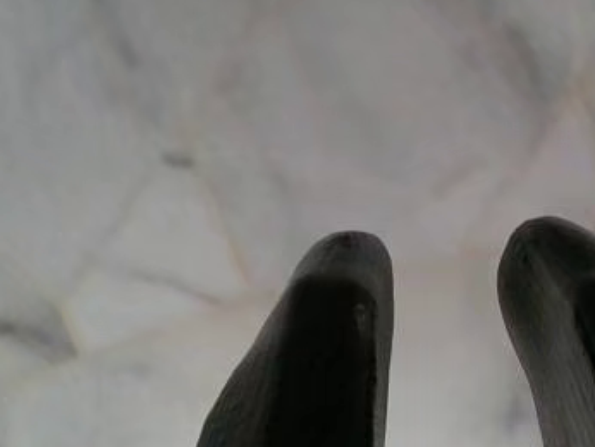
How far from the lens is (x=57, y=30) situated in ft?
2.809

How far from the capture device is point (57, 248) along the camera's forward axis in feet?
2.642

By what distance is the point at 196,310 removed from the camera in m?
0.751

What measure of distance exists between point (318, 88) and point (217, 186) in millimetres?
148

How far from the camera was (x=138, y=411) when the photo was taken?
76.7cm

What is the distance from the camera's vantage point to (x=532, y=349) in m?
0.086

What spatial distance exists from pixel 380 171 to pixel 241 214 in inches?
5.99

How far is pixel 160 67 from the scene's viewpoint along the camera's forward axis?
79.2 cm

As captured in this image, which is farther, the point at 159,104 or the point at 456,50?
the point at 159,104

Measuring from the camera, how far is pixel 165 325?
0.761 metres

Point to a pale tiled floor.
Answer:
(356, 50)

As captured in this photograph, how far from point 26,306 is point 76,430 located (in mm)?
144

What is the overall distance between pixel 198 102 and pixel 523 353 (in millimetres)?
705

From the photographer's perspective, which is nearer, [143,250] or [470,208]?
[470,208]

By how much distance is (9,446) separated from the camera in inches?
31.69

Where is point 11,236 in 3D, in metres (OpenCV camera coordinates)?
(-0.314, 0.014, 0.829)

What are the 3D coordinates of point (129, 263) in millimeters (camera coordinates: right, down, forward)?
(-175, 43, 775)
